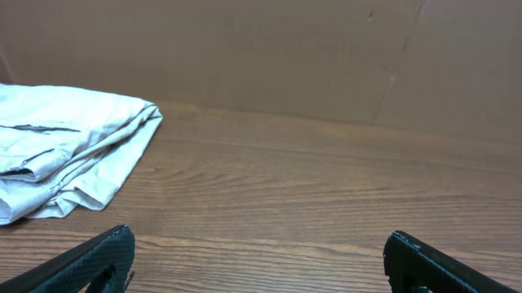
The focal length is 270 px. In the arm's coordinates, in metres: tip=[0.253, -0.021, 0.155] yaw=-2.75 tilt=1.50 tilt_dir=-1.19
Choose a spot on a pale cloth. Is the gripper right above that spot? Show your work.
Pale cloth: at (77, 131)
Where the gripper would land: below the picture
Error right in the picture ≈ -0.231 m
Error up in the picture ≈ 0.249 m
Picture right, in the arm's axes = (cos(yaw), sin(yaw)) = (cos(-2.75), sin(-2.75)) = (-0.924, -0.382)
Picture up, in the arm's axes = (-sin(yaw), cos(yaw)) = (0.382, -0.924)
Move = error right × picture right + error up × picture up = -0.231 × (-0.924, -0.382) + 0.249 × (0.382, -0.924) = (0.309, -0.142) m
Goal = tip + move = (0.253, -0.021) + (0.309, -0.142) = (0.562, -0.163) m
Length of the move = √(0.309² + (-0.142)²) = 0.340 m
Lined up (within 0.02 m)? 0.340 ≥ 0.02, so no
